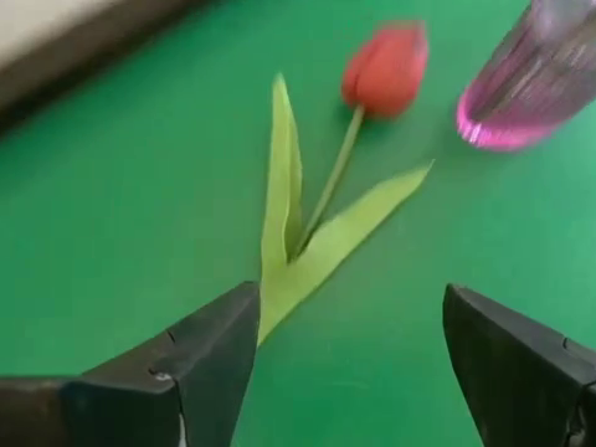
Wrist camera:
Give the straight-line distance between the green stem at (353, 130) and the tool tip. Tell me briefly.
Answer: roughly 0.108 metres
